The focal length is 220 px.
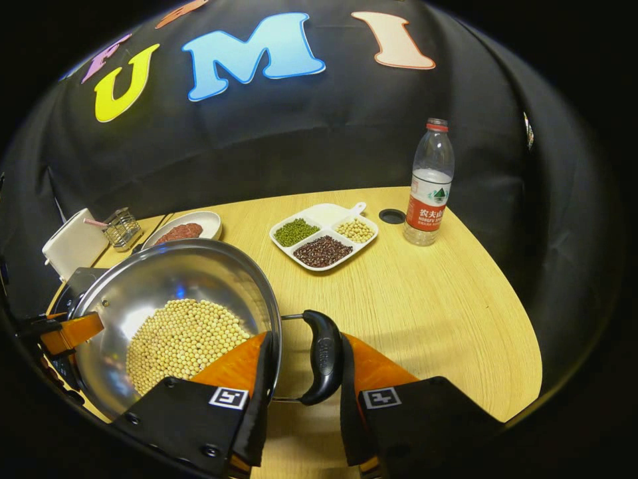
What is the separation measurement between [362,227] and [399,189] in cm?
22.5

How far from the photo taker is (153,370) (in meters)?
0.127

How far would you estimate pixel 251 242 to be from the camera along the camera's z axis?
0.369 m

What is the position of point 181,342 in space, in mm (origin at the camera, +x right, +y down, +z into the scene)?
(-139, 120, 161)

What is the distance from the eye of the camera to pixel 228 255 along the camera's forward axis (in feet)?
0.614

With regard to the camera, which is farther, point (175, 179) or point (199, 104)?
point (175, 179)

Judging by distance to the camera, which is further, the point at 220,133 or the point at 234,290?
the point at 220,133

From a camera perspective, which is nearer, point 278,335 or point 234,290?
point 278,335

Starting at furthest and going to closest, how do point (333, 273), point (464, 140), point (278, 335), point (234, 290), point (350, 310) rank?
point (464, 140), point (333, 273), point (350, 310), point (234, 290), point (278, 335)

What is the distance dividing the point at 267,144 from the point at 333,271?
0.359 m

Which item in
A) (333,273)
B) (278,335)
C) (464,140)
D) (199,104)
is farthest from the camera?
(464,140)

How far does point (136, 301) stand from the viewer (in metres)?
0.185

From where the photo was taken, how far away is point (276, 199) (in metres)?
0.506

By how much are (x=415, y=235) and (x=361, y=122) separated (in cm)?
31.1

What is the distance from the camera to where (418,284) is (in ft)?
0.840

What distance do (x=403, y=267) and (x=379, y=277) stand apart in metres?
0.042

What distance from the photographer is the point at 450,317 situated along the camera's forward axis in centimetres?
20.6

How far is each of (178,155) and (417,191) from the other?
1.797 ft

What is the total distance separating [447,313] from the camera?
212mm

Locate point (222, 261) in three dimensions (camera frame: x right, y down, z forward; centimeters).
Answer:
(-9.5, 2.4, 19.4)

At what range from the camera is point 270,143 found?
1.428 ft

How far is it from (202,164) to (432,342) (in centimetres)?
60.0

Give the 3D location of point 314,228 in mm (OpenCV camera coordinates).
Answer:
(-7, -21, 364)
